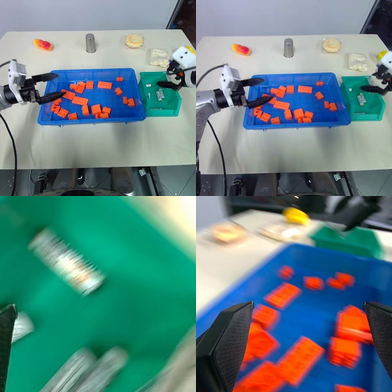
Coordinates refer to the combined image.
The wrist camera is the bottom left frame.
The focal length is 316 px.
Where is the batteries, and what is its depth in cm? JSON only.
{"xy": [65, 263], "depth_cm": 20.6}
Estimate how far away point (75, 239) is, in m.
0.203
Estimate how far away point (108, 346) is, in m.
0.208
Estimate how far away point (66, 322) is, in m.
0.205
